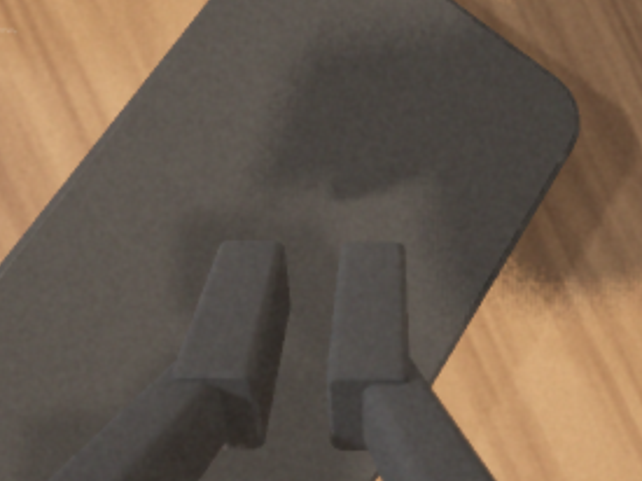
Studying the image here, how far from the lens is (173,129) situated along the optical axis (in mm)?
111

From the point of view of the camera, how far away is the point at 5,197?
11.6 cm

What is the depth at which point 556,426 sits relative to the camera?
124 mm

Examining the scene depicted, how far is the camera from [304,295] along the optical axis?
112mm

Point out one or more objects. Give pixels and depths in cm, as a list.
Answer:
- phone (117, 265): 10.9 cm
